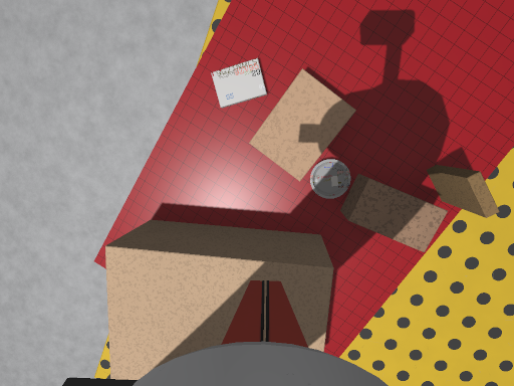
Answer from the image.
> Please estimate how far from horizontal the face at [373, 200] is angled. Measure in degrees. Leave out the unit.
0
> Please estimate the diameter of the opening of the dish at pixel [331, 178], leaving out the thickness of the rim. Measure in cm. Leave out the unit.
4
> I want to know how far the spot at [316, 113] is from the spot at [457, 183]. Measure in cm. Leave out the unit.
17
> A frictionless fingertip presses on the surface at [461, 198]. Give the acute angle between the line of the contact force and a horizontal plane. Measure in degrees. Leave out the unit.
0
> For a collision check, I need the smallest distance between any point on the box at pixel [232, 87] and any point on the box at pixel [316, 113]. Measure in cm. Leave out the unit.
2
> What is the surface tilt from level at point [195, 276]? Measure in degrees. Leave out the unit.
0
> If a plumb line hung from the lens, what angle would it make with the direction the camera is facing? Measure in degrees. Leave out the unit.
12
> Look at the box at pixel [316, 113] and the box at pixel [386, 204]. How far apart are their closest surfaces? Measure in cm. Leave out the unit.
6
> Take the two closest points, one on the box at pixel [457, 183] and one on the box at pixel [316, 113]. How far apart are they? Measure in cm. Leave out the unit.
12
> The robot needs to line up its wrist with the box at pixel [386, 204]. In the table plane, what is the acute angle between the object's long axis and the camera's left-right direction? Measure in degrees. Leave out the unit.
22
